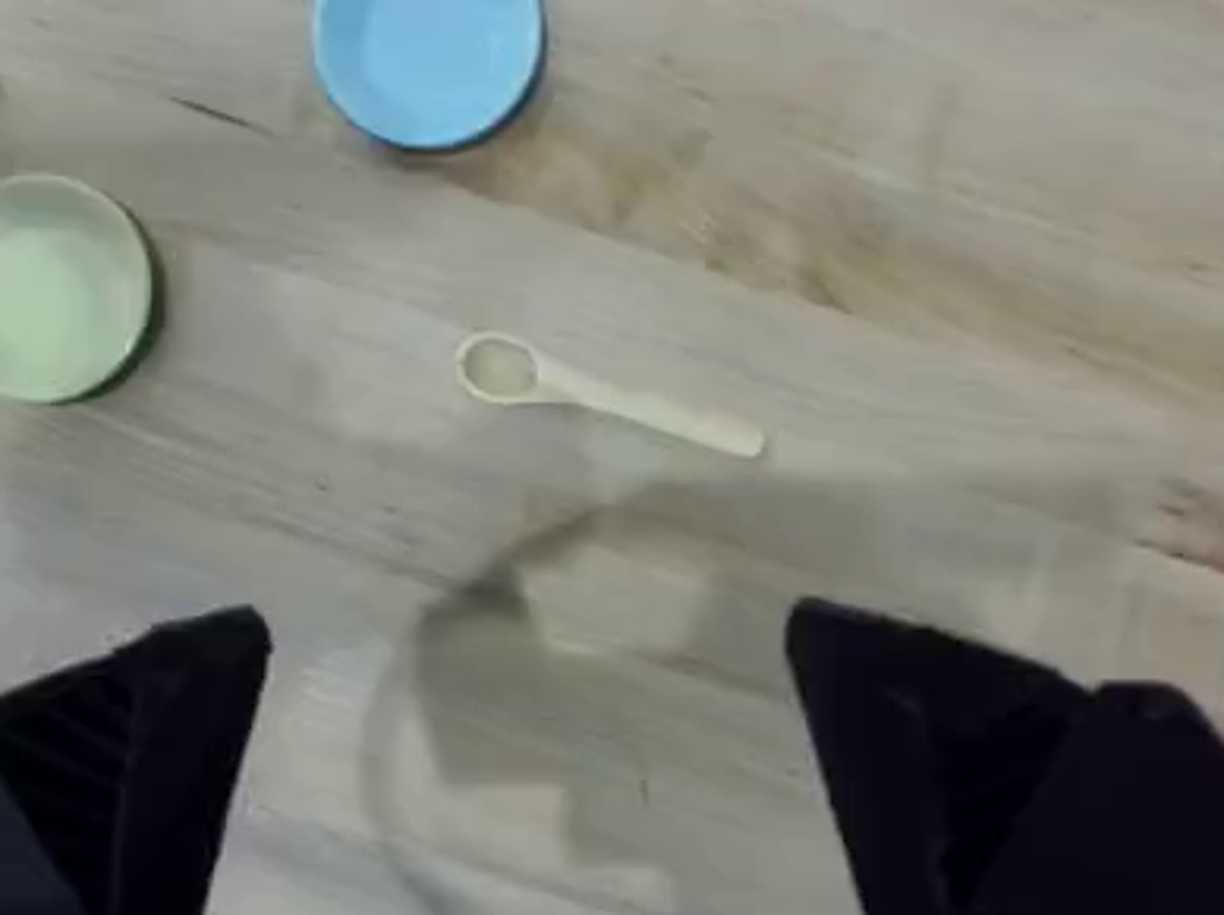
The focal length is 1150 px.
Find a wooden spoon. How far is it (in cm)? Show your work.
Position in the image: (605, 391)
Edge pixels: (454, 357), (765, 435)
Size in the image = sqrt((765 - 454)**2 + (435 - 357)**2) = 321 px
Physical size ~ 11.2 cm
Depth = focal length * physical size / size in the image = 1150 * 11.2 / 321 = 40.1 cm
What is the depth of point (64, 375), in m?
0.406
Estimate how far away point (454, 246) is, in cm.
40.6
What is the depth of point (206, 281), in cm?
41.0
